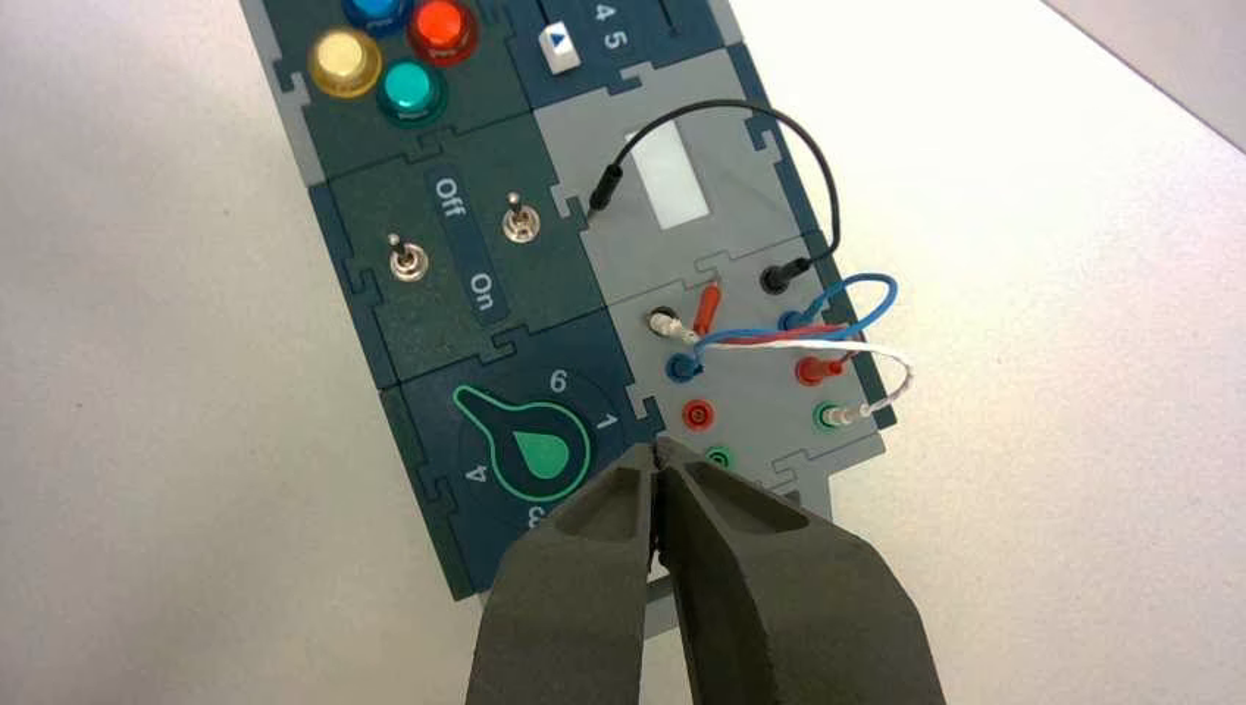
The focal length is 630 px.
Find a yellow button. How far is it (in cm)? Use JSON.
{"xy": [344, 62], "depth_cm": 28.0}
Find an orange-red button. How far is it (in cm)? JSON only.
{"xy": [443, 37], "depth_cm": 28.2}
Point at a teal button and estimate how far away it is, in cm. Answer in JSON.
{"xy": [409, 84], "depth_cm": 27.9}
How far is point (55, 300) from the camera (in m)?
0.355
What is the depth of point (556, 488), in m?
0.259
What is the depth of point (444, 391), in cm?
27.9
